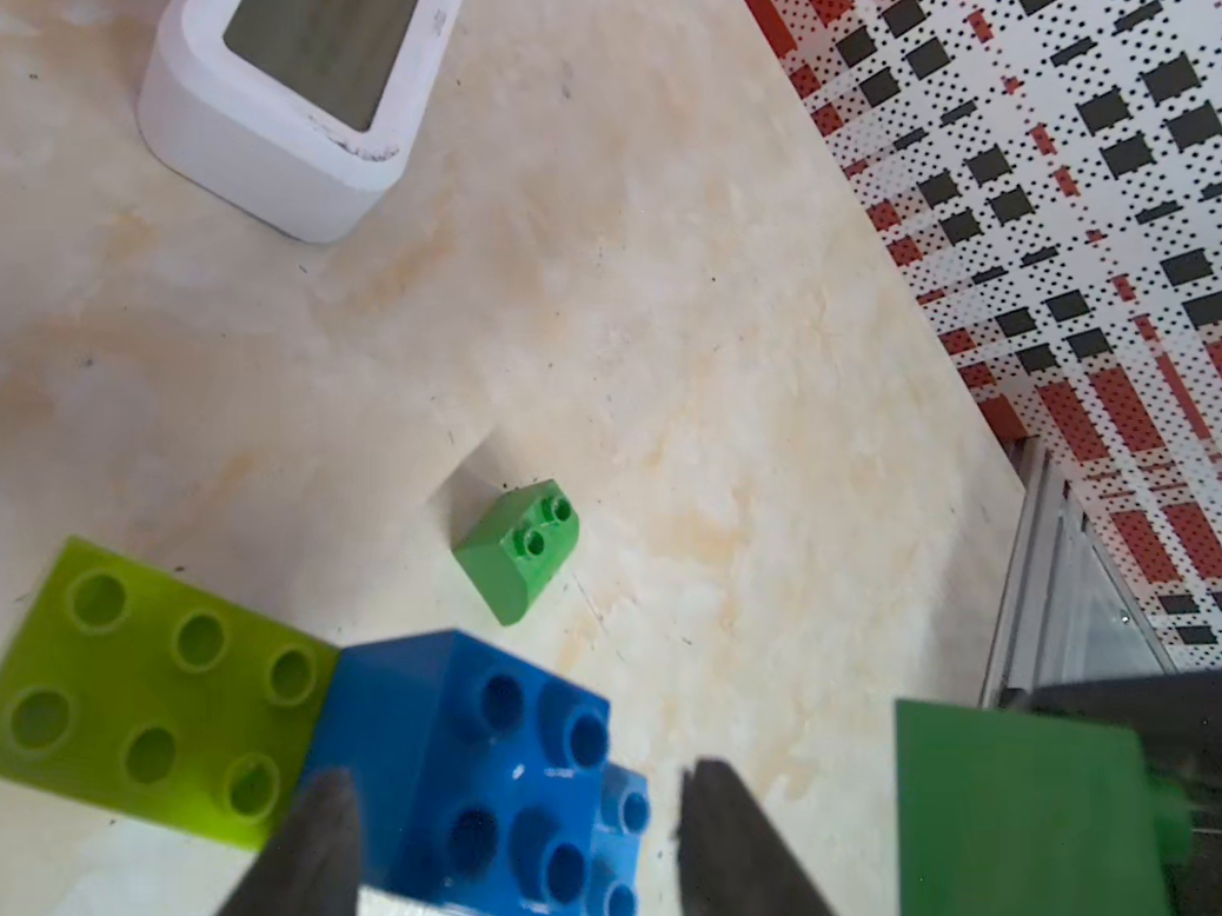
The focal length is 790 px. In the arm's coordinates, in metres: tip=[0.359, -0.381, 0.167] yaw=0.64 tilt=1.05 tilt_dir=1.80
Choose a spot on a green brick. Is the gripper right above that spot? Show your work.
Green brick: at (148, 708)
Where the gripper would land: (463, 805)
Error right in the image ≈ -0.033 m
Error up in the image ≈ 0.012 m
Image right, in the arm's axes = (cos(yaw), sin(yaw)) = (cos(0.64), sin(0.64)) = (0.802, 0.597)
Image up, in the arm's axes = (-sin(yaw), cos(yaw)) = (-0.597, 0.802)
Move = error right * image right + error up * image up = -0.033 * (0.802, 0.597) + 0.012 * (-0.597, 0.802) = (-0.034, -0.010) m
Goal = tip + move = (0.359, -0.381) + (-0.034, -0.010) = (0.325, -0.391) m
Distance to move = sqrt((-0.034)^2 + (-0.010)^2) = 0.035 m
Lined up (within 0.02 m)? 0.035 >= 0.02, so no
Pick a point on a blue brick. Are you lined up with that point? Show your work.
Blue brick: at (471, 742)
Where the gripper would land: (463, 805)
Error right in the image ≈ 0.002 m
Error up in the image ≈ 0.007 m
Image right, in the arm's axes = (cos(yaw), sin(yaw)) = (cos(0.64), sin(0.64)) = (0.802, 0.597)
Image up, in the arm's axes = (-sin(yaw), cos(yaw)) = (-0.597, 0.802)
Move = error right * image right + error up * image up = 0.002 * (0.802, 0.597) + 0.007 * (-0.597, 0.802) = (-0.003, 0.007) m
Goal = tip + move = (0.359, -0.381) + (-0.003, 0.007) = (0.356, -0.374) m
Distance to move = sqrt((-0.003)^2 + 0.007^2) = 0.008 m
Lined up (within 0.02 m)? 0.008 < 0.02, so yes
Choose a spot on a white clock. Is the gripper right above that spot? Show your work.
White clock: at (306, 26)
Where the gripper would land: (463, 805)
Error right in the image ≈ -0.013 m
Error up in the image ≈ 0.192 m
Image right, in the arm's axes = (cos(yaw), sin(yaw)) = (cos(0.64), sin(0.64)) = (0.802, 0.597)
Image up, in the arm's axes = (-sin(yaw), cos(yaw)) = (-0.597, 0.802)
Move = error right * image right + error up * image up = -0.013 * (0.802, 0.597) + 0.192 * (-0.597, 0.802) = (-0.125, 0.146) m
Goal = tip + move = (0.359, -0.381) + (-0.125, 0.146) = (0.234, -0.235) m
Distance to move = sqrt((-0.125)^2 + 0.146^2) = 0.192 m
Lined up (within 0.02 m)? 0.192 >= 0.02, so no
